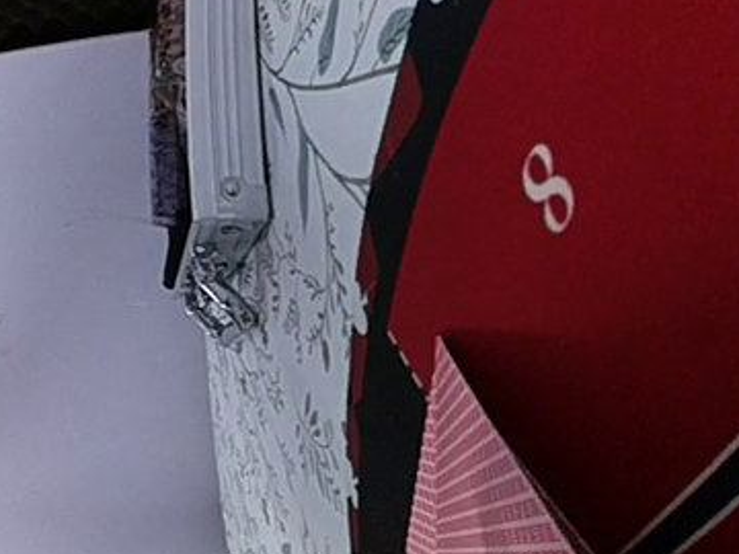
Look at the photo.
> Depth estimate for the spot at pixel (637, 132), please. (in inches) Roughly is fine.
3
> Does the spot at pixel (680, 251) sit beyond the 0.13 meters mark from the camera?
No.
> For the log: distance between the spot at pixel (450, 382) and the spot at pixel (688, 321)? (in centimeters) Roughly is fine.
6
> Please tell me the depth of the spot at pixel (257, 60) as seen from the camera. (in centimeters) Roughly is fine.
31
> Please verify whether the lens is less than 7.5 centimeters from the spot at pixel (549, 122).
No.
